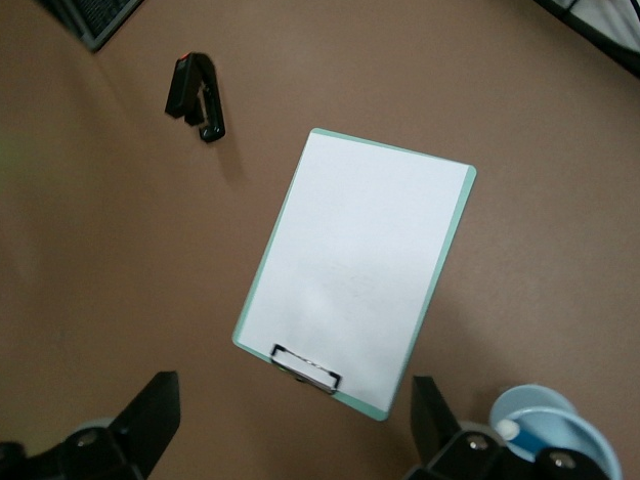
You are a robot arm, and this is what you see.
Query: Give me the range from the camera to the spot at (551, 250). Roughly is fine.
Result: approximately 41 cm
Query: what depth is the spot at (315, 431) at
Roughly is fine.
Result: approximately 47 cm
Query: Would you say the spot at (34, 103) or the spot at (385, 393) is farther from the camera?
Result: the spot at (34, 103)
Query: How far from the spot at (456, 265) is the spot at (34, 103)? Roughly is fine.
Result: approximately 84 cm
